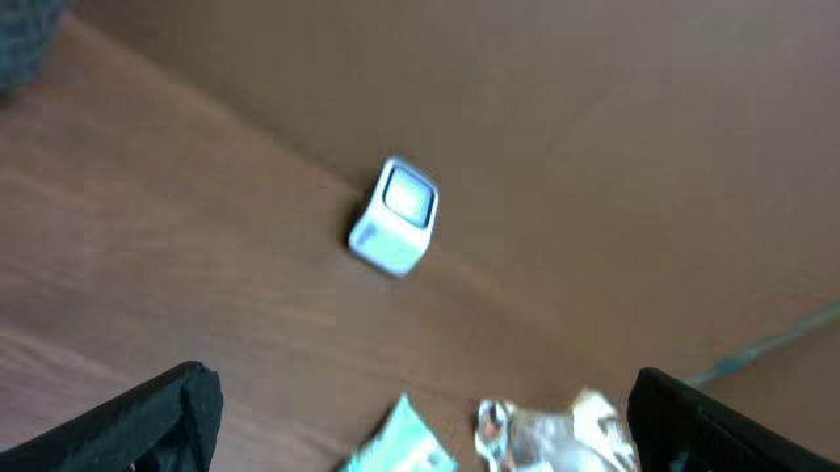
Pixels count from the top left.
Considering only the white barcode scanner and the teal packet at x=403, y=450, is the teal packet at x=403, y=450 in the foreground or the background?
the foreground
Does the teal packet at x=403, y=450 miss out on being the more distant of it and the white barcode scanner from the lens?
yes
